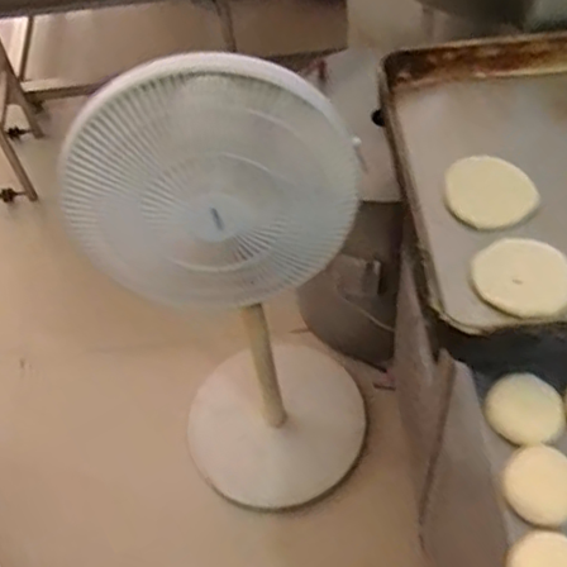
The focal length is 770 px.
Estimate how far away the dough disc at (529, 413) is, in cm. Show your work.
Edge pixels: (483, 409), (563, 409)
Actual size: about 7.4 cm
Size in the image = 563 - 483 = 80 px
Depth = focal length * actual size / size in the image = 770 * 7.4 / 80 = 71.2 cm
